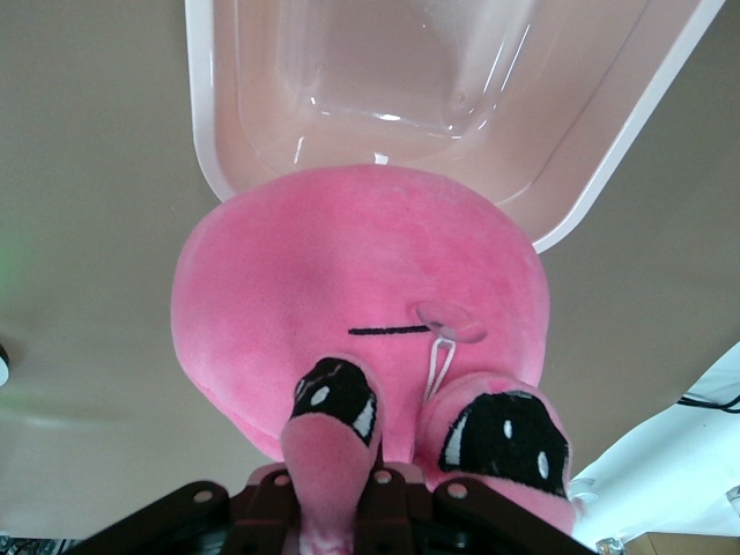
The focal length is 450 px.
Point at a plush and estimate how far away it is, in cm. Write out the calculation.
Position in the image: (361, 305)
Edge pixels: (188, 374), (545, 341)
Size in the image = √((545 - 188)² + (374 - 341)²) = 359 px
True size ≈ 15.7 cm
Depth = focal length · true size / size in the image = 450 · 15.7 / 359 = 19.7 cm
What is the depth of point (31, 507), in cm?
86.0
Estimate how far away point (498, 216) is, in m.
0.197
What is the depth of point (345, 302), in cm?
18.2
